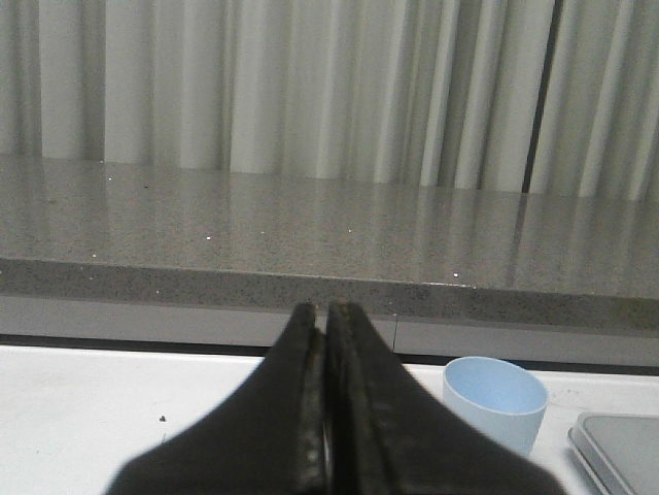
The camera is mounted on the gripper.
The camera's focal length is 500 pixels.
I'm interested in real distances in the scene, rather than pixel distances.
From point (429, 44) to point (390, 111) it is 14.8 centimetres.
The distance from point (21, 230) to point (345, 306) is 61.3 centimetres.
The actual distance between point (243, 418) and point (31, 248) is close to 57.4 centimetres.
